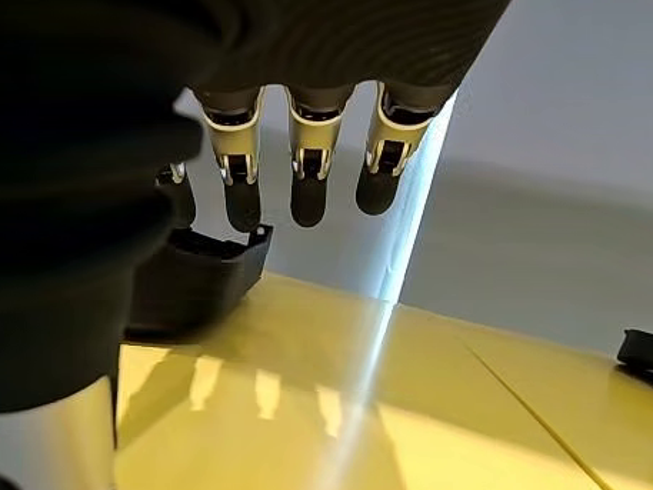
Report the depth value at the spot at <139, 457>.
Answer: 11.1 cm
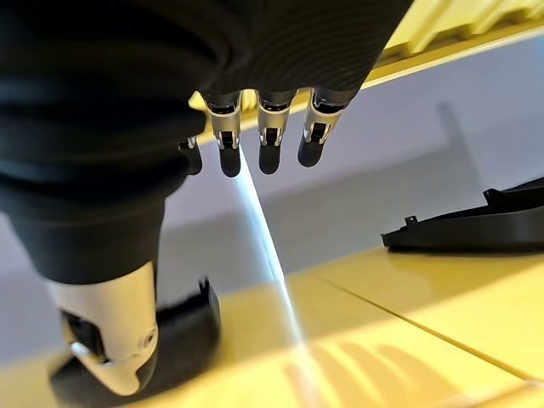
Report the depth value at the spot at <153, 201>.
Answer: 6.2 cm
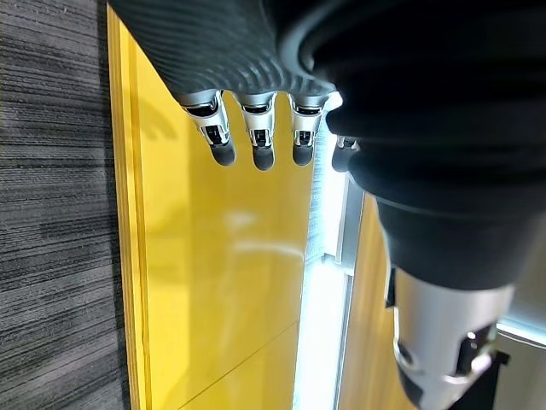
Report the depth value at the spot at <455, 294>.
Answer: 6.2 cm
